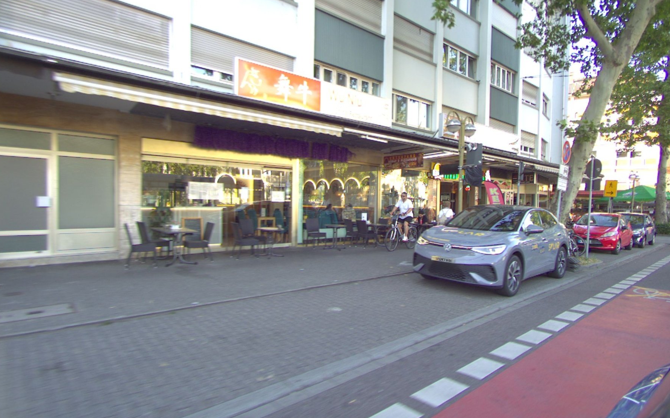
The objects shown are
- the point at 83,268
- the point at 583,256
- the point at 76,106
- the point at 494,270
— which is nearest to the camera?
the point at 494,270

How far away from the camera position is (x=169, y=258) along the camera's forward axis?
8.57 meters

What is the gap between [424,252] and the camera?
711 cm

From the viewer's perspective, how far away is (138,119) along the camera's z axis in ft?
28.1

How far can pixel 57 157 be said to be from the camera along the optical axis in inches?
304

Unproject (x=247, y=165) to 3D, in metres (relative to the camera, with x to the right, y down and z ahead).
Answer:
(-2.41, -1.17, 10.38)

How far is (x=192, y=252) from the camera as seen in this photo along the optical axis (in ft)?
30.7

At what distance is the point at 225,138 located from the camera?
31.9ft

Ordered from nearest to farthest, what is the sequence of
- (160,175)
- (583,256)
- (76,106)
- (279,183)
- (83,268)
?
(83,268)
(76,106)
(583,256)
(160,175)
(279,183)

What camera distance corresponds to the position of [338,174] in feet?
53.0

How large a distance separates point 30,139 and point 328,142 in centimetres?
753

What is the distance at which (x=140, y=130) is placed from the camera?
28.2 ft

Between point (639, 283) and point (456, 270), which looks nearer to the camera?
point (456, 270)

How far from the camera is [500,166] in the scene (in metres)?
19.5

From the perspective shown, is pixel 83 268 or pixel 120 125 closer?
pixel 83 268

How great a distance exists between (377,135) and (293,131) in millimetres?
2428

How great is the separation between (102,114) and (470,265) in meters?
8.10

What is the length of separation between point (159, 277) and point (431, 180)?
38.9ft

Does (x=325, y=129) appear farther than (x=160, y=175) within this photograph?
No

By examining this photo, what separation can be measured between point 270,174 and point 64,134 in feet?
34.6

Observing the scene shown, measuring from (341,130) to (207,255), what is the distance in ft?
14.7

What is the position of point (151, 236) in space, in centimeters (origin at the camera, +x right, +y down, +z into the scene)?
(-484, 68, 985)

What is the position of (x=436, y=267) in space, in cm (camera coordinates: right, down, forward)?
(187, 104, 686)
